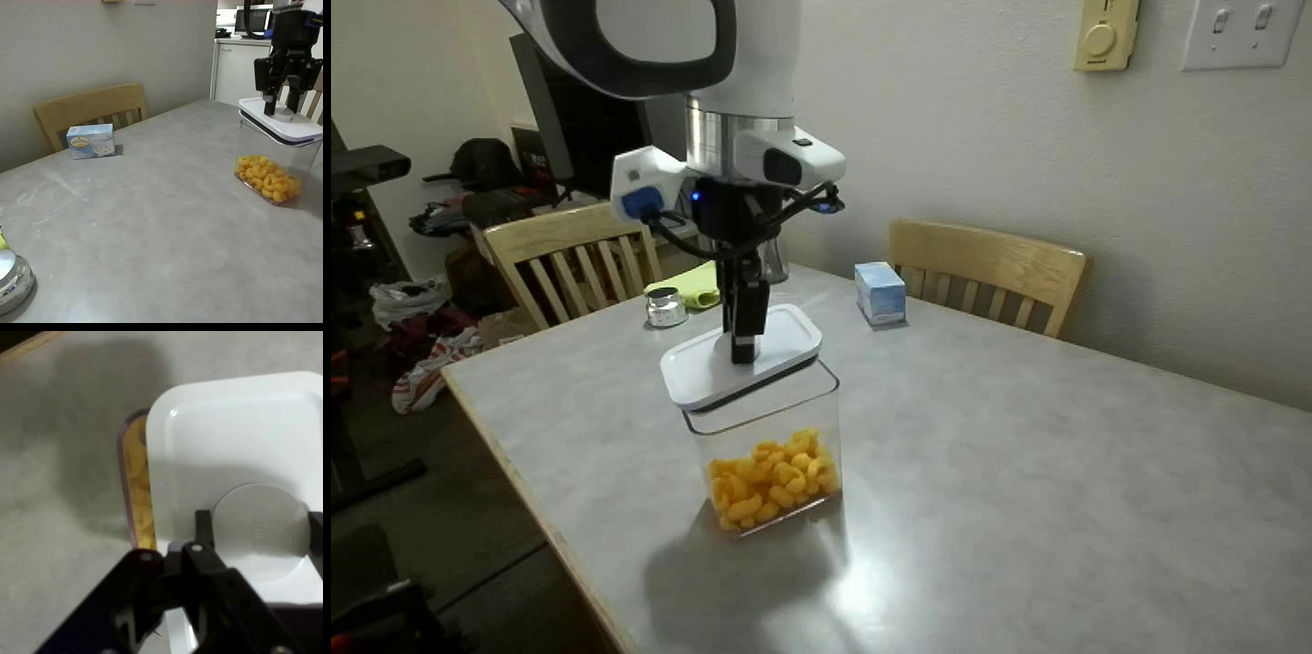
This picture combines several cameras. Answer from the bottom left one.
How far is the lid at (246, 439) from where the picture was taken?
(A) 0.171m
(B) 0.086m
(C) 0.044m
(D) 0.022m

(A) 0.171m

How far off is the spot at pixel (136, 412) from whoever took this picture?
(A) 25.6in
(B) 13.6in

(B) 13.6in

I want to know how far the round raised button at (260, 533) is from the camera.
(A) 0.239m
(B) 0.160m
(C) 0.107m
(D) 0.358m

(B) 0.160m

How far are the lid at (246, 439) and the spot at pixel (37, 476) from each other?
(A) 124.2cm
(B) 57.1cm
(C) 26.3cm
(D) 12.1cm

(C) 26.3cm

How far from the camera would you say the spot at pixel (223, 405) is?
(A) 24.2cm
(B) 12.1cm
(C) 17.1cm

(C) 17.1cm

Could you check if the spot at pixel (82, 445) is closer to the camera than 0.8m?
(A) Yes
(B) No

(A) Yes

